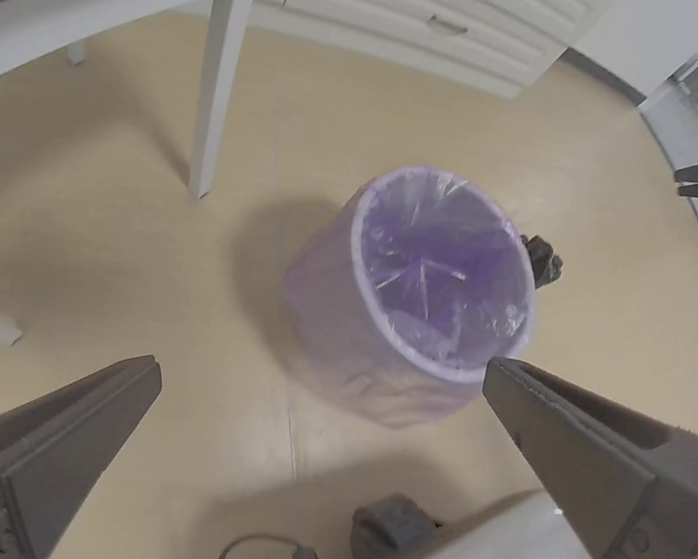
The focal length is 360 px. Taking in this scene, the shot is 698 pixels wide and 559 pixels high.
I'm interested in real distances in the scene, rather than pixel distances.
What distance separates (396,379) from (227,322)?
0.253 metres

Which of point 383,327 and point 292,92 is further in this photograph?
point 292,92

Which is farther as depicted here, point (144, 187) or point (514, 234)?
point (144, 187)

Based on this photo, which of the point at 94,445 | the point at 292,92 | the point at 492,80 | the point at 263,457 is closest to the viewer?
the point at 94,445

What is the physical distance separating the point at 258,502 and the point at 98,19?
52.0cm

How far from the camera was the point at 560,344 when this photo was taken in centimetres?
74.3

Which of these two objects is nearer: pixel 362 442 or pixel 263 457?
pixel 263 457

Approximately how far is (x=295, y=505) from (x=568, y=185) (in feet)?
3.519

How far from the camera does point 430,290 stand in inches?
17.68

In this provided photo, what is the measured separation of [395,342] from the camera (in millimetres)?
301

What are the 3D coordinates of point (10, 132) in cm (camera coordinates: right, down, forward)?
(-53.4, -19.8, 38.7)

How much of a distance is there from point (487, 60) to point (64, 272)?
1.068 m

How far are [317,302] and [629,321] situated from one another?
1005 millimetres

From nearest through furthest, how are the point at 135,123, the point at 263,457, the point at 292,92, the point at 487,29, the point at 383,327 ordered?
the point at 383,327 → the point at 263,457 → the point at 135,123 → the point at 292,92 → the point at 487,29

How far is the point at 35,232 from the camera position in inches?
15.17

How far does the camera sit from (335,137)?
2.171 feet

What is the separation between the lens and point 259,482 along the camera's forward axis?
0.439 meters

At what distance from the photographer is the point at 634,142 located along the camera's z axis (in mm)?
1524

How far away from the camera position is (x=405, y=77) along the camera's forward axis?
2.727 feet

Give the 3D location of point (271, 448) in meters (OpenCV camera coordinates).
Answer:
(-0.095, 0.222, 0.458)

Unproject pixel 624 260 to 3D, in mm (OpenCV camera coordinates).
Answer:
(877, -15, 1008)

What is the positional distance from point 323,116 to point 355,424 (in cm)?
55.5

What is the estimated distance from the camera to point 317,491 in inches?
18.32
